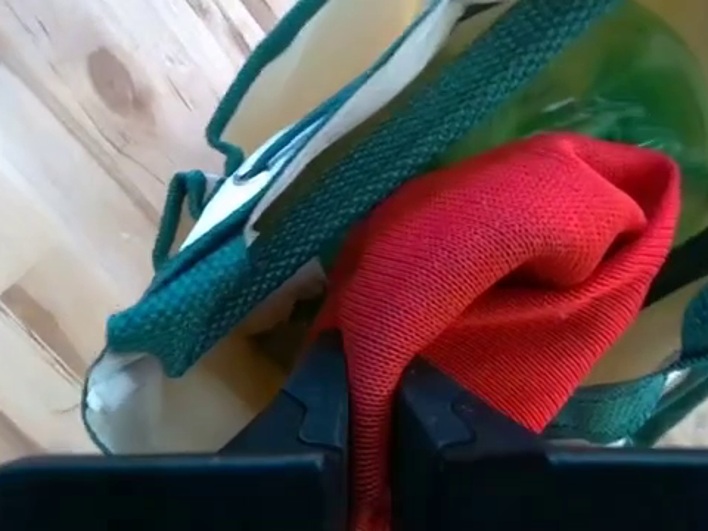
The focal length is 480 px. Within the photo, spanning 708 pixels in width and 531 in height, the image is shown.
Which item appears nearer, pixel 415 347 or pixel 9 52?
pixel 415 347

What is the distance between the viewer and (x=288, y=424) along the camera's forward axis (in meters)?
0.063

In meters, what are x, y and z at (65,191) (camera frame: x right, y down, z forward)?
(-0.132, -0.034, 0.208)

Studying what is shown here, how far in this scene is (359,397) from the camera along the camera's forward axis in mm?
81

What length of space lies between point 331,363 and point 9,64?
0.208 m

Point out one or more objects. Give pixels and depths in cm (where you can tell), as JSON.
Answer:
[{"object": "green strap", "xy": [323, 221]}, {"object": "red glove", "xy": [502, 252], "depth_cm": 8.9}, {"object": "green spray bottle", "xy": [640, 74]}]

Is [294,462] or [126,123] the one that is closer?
[294,462]

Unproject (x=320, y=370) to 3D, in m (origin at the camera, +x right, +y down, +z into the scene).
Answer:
(-0.006, 0.018, 0.081)

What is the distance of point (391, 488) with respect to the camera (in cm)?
7.9

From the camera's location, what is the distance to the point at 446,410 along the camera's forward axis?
6.9 cm

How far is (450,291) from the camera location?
0.283ft

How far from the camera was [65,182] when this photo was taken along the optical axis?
0.679 ft

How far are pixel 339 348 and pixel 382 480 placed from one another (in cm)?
2.4

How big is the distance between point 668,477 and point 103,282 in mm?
233

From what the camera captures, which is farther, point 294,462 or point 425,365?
point 425,365

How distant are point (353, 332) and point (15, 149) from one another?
0.658 feet

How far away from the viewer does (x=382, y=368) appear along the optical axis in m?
0.081

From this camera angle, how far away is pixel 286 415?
6.6 centimetres
